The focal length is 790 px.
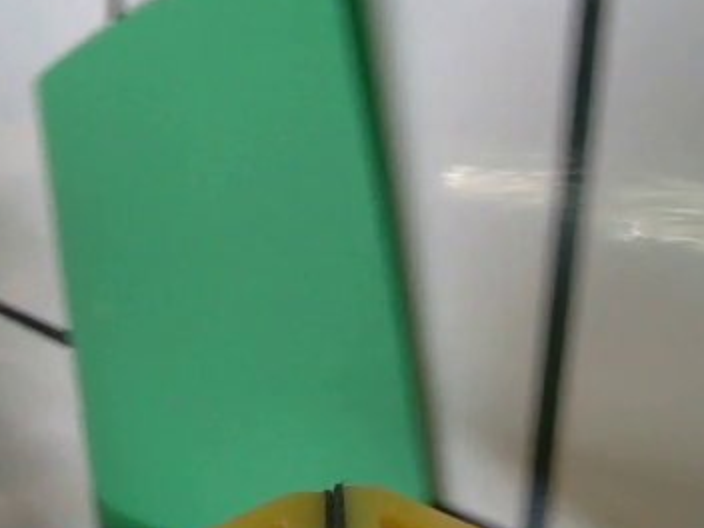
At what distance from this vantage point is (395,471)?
11.6 centimetres

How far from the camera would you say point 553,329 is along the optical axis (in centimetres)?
9.8

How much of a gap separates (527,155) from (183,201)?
69 mm

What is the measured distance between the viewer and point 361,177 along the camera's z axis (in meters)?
0.114

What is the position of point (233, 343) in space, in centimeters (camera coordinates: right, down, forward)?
(-2.1, 1.4, 13.8)

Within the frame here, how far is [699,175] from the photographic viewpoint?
85 millimetres

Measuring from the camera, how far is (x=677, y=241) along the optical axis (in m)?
0.087

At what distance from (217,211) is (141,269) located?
27mm

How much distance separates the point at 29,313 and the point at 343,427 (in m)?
0.104

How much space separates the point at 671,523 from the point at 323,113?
0.234ft

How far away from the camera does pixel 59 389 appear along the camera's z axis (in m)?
0.183

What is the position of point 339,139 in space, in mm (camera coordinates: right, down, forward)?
(-2, -19, 117)

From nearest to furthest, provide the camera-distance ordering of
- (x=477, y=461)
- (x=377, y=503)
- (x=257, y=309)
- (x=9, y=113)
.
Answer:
(x=377, y=503) < (x=477, y=461) < (x=257, y=309) < (x=9, y=113)

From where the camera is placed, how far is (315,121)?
11.9 cm

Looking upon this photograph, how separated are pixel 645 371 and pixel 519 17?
0.045m

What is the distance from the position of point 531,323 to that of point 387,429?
0.029 m

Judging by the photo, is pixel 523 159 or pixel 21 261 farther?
pixel 21 261

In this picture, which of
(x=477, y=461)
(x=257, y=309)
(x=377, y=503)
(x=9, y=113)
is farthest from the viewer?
(x=9, y=113)

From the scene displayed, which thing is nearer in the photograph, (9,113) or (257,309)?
(257,309)

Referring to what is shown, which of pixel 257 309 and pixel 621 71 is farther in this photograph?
pixel 257 309

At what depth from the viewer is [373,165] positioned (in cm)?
11.3

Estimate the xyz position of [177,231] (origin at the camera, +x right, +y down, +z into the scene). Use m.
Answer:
(-0.033, -0.006, 0.146)

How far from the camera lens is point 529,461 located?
102 millimetres
